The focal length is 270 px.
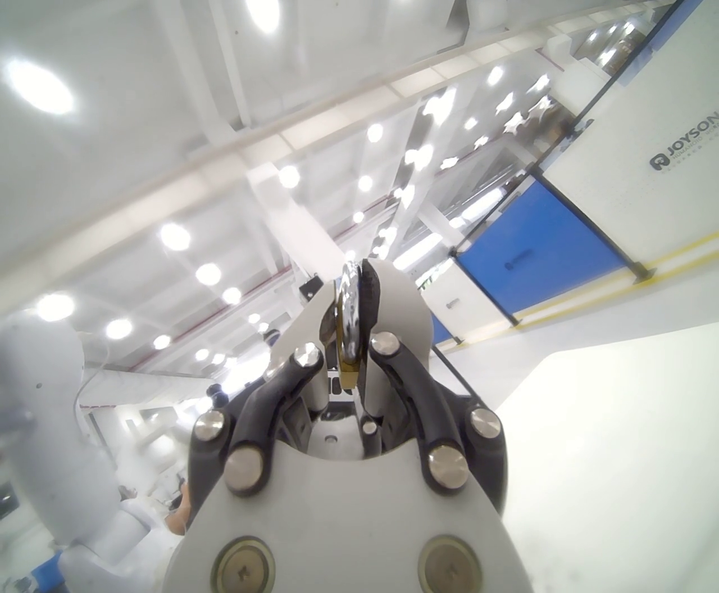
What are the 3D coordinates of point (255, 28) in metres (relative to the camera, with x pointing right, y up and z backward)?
(-0.711, 1.910, -1.869)

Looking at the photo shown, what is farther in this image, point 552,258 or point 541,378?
point 552,258

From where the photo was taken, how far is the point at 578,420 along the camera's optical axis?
1.263 ft

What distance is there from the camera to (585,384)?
17.42 inches

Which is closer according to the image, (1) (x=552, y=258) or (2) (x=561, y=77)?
(1) (x=552, y=258)

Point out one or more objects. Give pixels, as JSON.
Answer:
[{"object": "lock", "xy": [349, 321]}]

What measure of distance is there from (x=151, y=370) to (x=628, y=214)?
20.396 feet

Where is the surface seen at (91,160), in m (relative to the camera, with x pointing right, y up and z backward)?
(-1.948, 0.955, -1.892)

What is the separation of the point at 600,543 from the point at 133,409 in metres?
5.86

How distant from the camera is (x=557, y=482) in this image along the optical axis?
31.8 centimetres

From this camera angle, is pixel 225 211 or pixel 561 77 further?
pixel 561 77

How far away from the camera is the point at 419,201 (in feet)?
14.91

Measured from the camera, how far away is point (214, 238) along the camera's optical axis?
3.09m

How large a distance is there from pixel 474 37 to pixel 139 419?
7332 mm

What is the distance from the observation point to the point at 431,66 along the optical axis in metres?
2.75

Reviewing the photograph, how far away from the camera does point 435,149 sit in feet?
12.10

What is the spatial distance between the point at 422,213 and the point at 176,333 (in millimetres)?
4571

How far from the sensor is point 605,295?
2.07m
